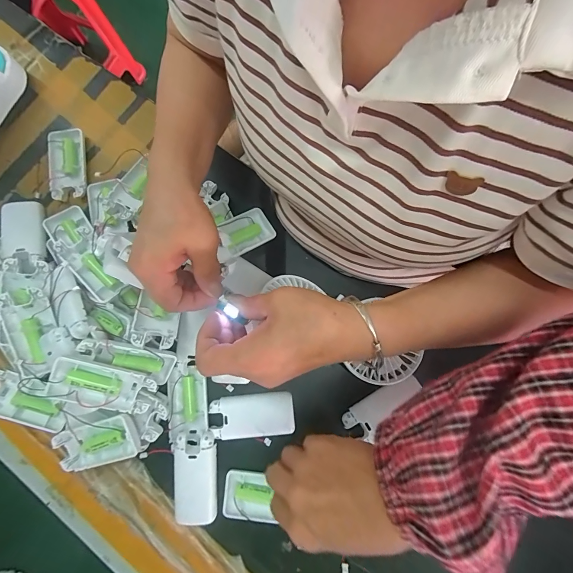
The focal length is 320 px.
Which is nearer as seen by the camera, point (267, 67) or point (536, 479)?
point (536, 479)

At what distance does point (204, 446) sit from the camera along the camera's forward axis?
33.5cm

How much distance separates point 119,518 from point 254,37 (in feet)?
1.48

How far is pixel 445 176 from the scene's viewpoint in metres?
0.18

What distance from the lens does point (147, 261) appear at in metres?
0.23

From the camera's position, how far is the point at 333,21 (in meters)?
0.15

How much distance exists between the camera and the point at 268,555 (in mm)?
345

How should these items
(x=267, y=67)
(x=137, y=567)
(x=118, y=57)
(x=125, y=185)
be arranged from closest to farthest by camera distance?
(x=267, y=67)
(x=137, y=567)
(x=125, y=185)
(x=118, y=57)

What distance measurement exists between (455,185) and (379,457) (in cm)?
17.5

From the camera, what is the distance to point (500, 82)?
123 mm

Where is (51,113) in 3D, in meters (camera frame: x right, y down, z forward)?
(-0.327, -0.242, 0.422)

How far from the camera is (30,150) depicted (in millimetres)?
415

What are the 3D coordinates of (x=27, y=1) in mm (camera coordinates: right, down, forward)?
(-677, -745, 782)

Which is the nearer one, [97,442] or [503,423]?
[503,423]

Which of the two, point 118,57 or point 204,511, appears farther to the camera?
point 118,57

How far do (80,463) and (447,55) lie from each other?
1.473 feet

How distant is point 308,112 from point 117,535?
0.43 meters

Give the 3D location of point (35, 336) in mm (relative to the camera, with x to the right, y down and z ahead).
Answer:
(-265, 52, 327)

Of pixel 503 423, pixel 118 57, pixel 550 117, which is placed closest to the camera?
pixel 550 117

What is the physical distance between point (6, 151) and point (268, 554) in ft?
1.93

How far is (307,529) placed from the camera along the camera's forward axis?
0.22 m

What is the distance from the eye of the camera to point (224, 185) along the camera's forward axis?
382mm

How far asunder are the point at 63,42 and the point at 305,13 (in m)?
0.49
